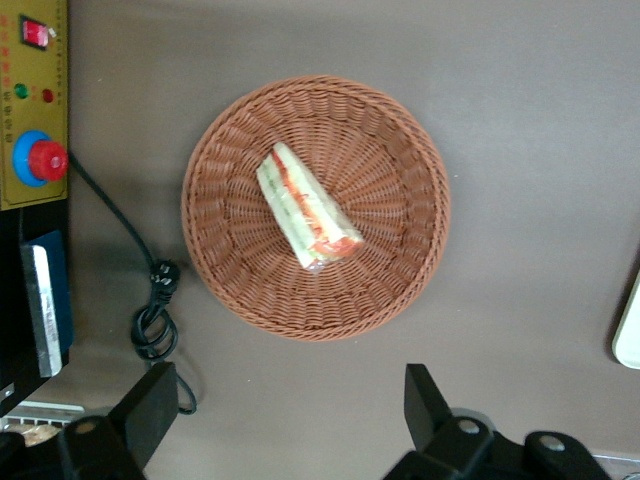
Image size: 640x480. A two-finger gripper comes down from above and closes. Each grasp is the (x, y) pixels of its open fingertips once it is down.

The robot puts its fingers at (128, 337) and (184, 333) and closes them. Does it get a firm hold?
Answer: Yes

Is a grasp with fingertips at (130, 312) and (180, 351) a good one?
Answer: Yes

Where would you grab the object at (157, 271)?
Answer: [[137, 294], [183, 304]]

